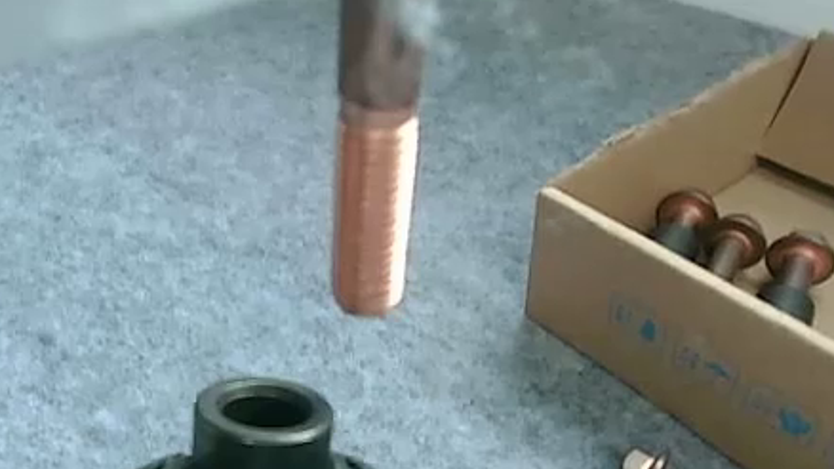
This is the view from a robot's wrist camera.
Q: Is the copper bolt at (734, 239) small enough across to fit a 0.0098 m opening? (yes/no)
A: No.
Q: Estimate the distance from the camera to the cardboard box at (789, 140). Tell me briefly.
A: Its depth is about 0.332 m.
